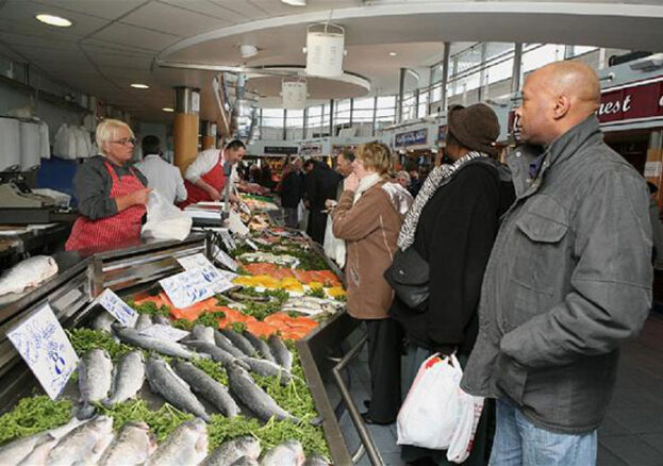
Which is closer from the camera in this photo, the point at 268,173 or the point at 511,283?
the point at 511,283

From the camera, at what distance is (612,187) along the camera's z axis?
1.62m

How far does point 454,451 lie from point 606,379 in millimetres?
1066

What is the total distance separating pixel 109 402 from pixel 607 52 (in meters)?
12.5

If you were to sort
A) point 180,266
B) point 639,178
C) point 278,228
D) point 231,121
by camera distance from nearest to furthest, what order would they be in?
1. point 639,178
2. point 180,266
3. point 278,228
4. point 231,121

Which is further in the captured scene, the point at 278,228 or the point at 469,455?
the point at 278,228

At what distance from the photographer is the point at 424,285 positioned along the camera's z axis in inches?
117

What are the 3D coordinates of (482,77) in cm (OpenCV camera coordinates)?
(508, -524, 1781)

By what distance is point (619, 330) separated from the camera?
1545 millimetres

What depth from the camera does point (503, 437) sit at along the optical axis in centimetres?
212

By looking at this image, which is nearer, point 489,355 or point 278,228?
point 489,355

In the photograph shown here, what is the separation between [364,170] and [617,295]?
8.56ft

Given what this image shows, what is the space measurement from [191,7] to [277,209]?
7277 mm

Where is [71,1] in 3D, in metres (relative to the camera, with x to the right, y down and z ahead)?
(-2.37, -2.12, 4.84)

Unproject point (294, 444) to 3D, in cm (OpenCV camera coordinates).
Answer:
(-12, 68, 171)

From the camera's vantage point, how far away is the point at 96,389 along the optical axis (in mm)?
1961

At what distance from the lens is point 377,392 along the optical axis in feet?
13.0

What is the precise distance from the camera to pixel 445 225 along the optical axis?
2807mm

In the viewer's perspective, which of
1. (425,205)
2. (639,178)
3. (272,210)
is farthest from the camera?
(272,210)

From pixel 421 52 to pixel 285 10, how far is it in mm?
13786

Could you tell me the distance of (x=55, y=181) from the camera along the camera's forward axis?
33.2 feet

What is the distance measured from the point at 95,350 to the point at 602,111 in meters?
9.34

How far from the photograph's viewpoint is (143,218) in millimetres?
4086
